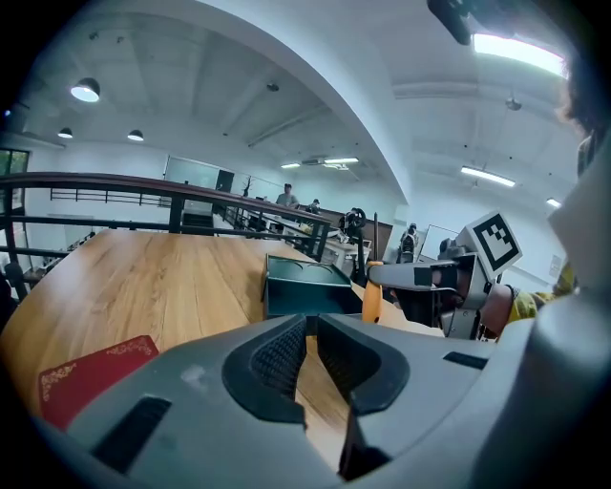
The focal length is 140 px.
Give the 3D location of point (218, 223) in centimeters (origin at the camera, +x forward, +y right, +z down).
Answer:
(421.4, -290.3, -66.5)

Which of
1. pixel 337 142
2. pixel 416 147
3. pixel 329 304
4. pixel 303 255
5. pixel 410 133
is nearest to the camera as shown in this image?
pixel 329 304

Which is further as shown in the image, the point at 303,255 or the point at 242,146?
the point at 242,146

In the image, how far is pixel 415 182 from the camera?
349.3 centimetres

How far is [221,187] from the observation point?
180.15 inches

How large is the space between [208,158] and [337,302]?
5.663 m

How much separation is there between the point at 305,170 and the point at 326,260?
483.8 centimetres

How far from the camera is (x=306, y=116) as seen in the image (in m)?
2.686

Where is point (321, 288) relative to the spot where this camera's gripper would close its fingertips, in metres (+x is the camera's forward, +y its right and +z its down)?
(0.259, 0.027, 0.066)

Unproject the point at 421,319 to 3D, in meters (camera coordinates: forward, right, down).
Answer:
(0.152, 0.154, 0.103)

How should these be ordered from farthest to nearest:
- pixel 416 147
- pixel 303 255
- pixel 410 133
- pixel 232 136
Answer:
pixel 232 136
pixel 416 147
pixel 410 133
pixel 303 255

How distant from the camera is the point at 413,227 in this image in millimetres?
3265

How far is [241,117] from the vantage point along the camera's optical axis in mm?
3061

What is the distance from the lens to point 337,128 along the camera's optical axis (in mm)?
2906

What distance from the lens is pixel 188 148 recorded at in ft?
10.639

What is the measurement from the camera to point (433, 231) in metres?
3.136

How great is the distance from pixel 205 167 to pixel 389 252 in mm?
6530

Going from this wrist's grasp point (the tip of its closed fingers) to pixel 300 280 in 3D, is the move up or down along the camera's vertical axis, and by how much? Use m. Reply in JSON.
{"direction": "down", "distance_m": 0.038}

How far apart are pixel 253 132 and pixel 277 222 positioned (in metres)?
3.758

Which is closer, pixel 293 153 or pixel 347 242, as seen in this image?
pixel 347 242

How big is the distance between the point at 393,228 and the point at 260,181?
5009 millimetres

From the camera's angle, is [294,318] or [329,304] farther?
[329,304]

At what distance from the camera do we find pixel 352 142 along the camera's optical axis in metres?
3.314

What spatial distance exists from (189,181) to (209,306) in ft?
18.374

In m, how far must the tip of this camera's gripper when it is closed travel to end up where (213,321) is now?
0.236

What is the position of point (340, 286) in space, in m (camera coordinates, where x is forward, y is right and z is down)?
(0.383, 0.089, 0.117)

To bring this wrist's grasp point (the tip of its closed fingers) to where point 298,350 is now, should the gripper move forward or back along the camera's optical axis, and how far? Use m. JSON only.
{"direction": "back", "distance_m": 0.019}
